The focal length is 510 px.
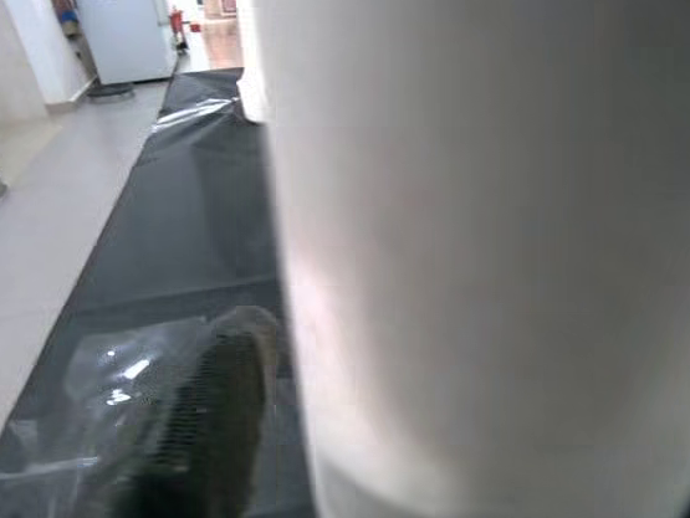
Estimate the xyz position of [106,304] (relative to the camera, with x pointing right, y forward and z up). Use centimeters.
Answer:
(-13.6, 29.2, -2.7)

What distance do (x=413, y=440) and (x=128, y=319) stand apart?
251mm

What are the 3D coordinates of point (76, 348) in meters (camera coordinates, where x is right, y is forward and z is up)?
(-0.139, 0.264, -0.047)

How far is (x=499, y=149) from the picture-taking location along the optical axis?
50mm

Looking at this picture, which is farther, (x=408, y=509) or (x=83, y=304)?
(x=83, y=304)

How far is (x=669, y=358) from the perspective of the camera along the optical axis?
0.066 m

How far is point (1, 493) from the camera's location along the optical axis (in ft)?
0.660

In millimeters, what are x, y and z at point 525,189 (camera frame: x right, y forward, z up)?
(18, 51, 7)

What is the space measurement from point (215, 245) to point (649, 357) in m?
0.296

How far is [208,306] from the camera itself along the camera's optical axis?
0.926ft

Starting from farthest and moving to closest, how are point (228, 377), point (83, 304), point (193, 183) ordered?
1. point (193, 183)
2. point (83, 304)
3. point (228, 377)

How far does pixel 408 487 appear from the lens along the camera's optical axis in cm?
6.4

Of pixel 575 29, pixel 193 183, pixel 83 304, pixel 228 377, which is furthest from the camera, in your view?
pixel 193 183

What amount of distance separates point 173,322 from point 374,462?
0.228 m

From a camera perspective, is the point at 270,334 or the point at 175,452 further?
the point at 270,334

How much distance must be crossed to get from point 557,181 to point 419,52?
1.9cm

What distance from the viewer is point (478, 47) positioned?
0.158 feet

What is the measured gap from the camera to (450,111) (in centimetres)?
4.9

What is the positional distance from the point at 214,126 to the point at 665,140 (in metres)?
0.499

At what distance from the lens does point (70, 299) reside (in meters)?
0.302

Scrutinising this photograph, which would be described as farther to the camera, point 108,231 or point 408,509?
point 108,231

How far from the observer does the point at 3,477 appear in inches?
8.15

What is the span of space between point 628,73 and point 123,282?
12.06 inches
